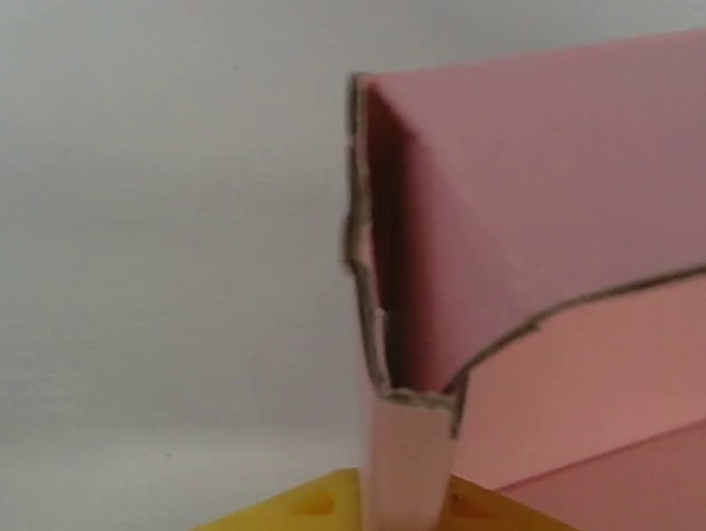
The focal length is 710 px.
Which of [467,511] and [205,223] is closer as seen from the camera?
[467,511]

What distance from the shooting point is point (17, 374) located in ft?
0.670

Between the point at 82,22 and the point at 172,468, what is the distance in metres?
0.153

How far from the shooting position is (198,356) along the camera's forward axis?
0.706 ft

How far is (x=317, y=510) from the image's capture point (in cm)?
8.2

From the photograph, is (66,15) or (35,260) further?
(66,15)

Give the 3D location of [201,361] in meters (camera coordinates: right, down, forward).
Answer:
(-0.045, 0.028, 0.215)

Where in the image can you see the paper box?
[676, 162]

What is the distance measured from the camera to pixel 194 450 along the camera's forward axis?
206 millimetres

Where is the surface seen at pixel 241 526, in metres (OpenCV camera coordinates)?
(-0.012, 0.028, 0.076)

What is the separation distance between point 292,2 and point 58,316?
14.1 centimetres

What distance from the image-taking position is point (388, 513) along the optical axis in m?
0.062

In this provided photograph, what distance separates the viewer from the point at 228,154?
24.0 cm

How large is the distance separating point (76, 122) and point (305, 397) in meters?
0.116

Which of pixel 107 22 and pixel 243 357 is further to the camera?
pixel 107 22

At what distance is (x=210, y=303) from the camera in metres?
0.221

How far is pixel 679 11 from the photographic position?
305 mm

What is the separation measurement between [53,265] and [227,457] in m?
0.077
